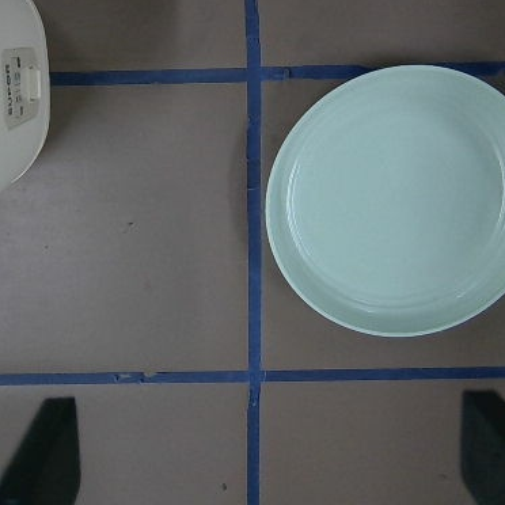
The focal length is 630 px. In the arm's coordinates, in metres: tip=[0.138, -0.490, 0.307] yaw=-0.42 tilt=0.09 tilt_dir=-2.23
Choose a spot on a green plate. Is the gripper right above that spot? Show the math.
Green plate: at (407, 189)
Spot straight below the gripper: (244, 183)
Error right in the picture ≈ 0.119 m
Error up in the picture ≈ -0.005 m
Picture right, in the arm's axes = (cos(yaw), sin(yaw)) = (cos(-0.42), sin(-0.42)) = (0.913, -0.408)
Picture up, in the arm's axes = (-sin(yaw), cos(yaw)) = (0.408, 0.913)
Move = error right × picture right + error up × picture up = 0.119 × (0.913, -0.408) + (-0.005) × (0.408, 0.913) = (0.107, -0.053) m
Goal = tip + move = (0.138, -0.490) + (0.107, -0.053) = (0.245, -0.543) m
Distance to move = √(0.107² + (-0.053)²) = 0.119 m
Lined up (within 0.02 m)? 0.119 ≥ 0.02, so no
